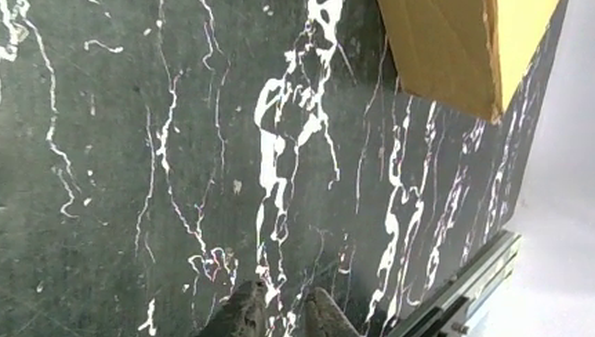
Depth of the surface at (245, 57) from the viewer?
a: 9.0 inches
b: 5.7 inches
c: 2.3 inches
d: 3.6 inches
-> a: 9.0 inches
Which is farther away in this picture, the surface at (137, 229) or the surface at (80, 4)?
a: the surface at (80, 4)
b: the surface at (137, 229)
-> b: the surface at (137, 229)
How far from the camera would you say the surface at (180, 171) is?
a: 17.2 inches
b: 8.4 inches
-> b: 8.4 inches
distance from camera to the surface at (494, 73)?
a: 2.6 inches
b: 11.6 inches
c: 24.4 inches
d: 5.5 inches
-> b: 11.6 inches
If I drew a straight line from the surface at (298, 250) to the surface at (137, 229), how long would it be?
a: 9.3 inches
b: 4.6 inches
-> b: 4.6 inches
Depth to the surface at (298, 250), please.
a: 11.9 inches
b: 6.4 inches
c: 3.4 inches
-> a: 11.9 inches
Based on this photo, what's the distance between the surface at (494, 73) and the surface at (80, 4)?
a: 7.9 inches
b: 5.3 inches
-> a: 7.9 inches
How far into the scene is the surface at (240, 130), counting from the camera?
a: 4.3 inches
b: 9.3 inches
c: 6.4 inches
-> b: 9.3 inches
